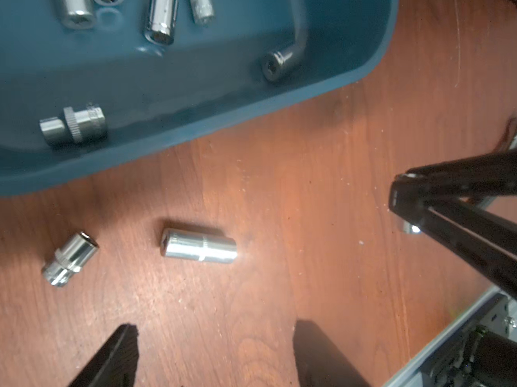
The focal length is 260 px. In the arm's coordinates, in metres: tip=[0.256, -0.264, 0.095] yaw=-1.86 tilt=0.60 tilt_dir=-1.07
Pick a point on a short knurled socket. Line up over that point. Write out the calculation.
Short knurled socket: pixel (79, 249)
Spot straight below the gripper: (164, 256)
Gap right in the picture ≈ -0.047 m
Gap up in the picture ≈ 0.015 m
Picture right, in the arm's axes = (cos(yaw), sin(yaw)) = (cos(-1.86), sin(-1.86)) = (-0.285, -0.958)
Picture up, in the arm's axes = (-sin(yaw), cos(yaw)) = (0.958, -0.285)
Move = gap right × picture right + gap up × picture up = -0.047 × (-0.285, -0.958) + 0.015 × (0.958, -0.285) = (0.028, 0.041) m
New position = tip + move = (0.256, -0.264) + (0.028, 0.041) = (0.284, -0.223) m
Distance to move = √(0.028² + 0.041²) = 0.050 m
Already lined up (within 0.02 m)? 0.050 ≥ 0.02, so no
